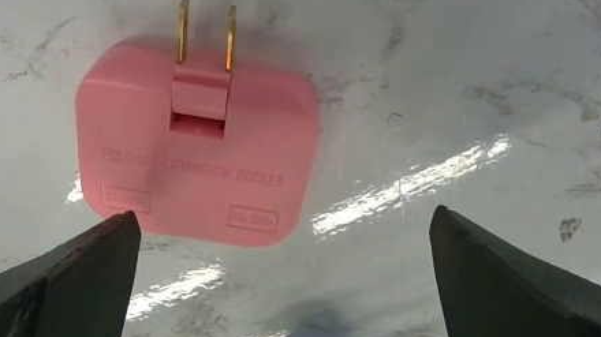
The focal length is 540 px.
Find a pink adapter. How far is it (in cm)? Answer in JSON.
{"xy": [196, 143], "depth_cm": 14.5}
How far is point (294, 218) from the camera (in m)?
0.159
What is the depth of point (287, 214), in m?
0.158
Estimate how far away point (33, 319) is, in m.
0.089
